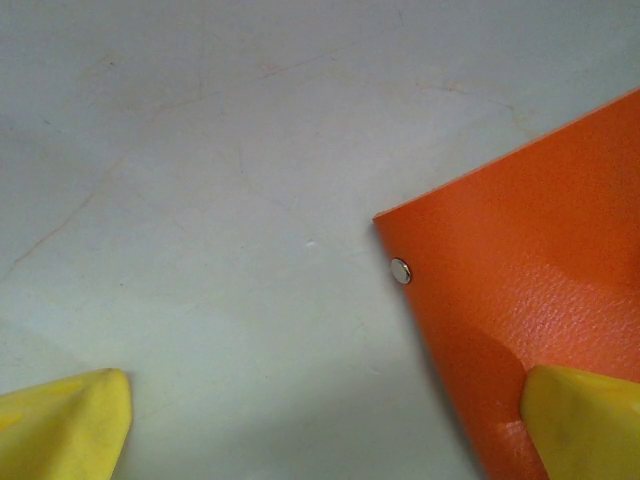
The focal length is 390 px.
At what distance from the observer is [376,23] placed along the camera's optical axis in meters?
0.10

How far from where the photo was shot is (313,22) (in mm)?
96

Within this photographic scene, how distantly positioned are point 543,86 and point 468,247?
5.0 cm

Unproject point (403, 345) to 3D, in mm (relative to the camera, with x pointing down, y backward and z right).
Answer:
(27, -99, 21)

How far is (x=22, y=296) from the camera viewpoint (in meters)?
0.09

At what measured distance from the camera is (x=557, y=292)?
8.9 centimetres

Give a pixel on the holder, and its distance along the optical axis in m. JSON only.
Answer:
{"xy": [530, 280], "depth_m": 0.088}

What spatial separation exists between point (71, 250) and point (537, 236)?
0.11 metres

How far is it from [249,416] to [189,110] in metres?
0.08

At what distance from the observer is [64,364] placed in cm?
9.2

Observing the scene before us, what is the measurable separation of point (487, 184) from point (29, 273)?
4.26 inches

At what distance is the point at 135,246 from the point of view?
0.09m

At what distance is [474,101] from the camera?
99 mm

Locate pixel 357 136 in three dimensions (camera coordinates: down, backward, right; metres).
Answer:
(-0.025, -0.097, 0.009)

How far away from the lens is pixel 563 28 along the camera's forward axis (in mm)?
101
